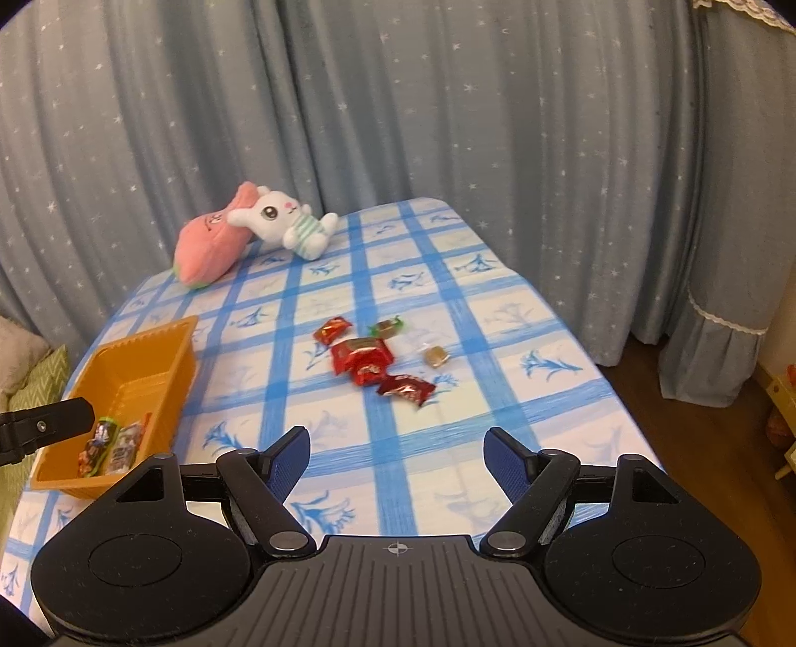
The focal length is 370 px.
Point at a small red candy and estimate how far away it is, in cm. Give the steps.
Pixel: (336, 326)
Edges: (318, 341), (344, 319)
Size in the image = √((344 − 318)² + (341 − 319)²) = 34 px
Physical size ≈ 4.4 cm
Depth = focal length × physical size / size in the image = 370 × 4.4 / 34 = 47.9 cm
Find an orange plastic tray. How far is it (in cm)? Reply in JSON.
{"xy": [142, 374], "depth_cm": 47.5}
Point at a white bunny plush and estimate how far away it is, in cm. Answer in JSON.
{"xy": [286, 223], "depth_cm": 61.4}
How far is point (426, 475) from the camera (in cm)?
30.0
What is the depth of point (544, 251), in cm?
112.7
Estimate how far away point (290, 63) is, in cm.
64.2
